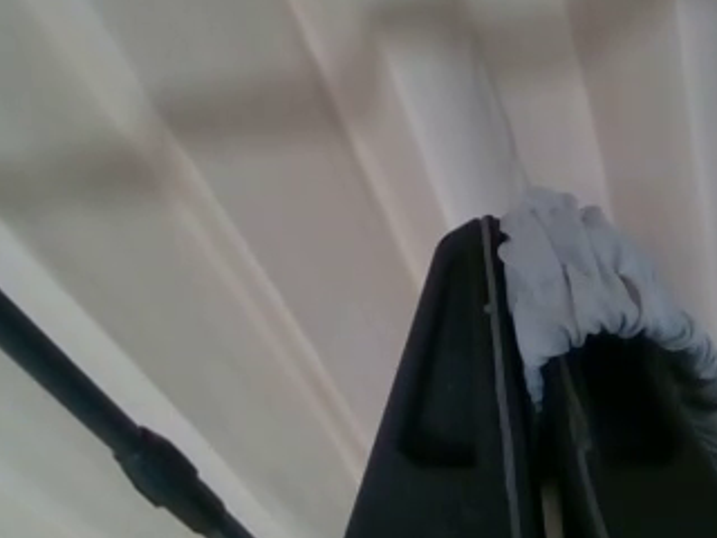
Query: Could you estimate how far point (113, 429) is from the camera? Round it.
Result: 42 cm from the camera.
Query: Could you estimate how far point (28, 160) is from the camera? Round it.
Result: 53 cm from the camera.
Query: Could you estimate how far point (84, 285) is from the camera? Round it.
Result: 62 cm from the camera.
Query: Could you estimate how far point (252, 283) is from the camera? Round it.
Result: 61 cm from the camera.
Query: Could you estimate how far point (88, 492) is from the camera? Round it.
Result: 88 cm from the camera.
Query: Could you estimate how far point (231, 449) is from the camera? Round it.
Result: 78 cm from the camera.
